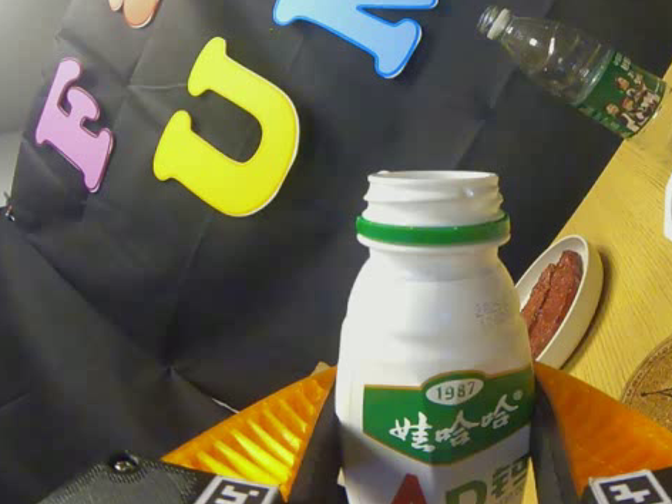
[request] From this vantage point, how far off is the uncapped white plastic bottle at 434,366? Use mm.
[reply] 99 millimeters
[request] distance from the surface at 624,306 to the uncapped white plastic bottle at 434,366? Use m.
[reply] 0.182 meters
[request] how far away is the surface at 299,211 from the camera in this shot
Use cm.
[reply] 81.0 centimeters
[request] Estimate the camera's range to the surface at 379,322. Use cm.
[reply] 10.5 centimeters
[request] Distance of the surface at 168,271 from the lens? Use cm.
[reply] 95.8 centimeters
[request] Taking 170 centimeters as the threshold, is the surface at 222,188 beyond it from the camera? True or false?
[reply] false
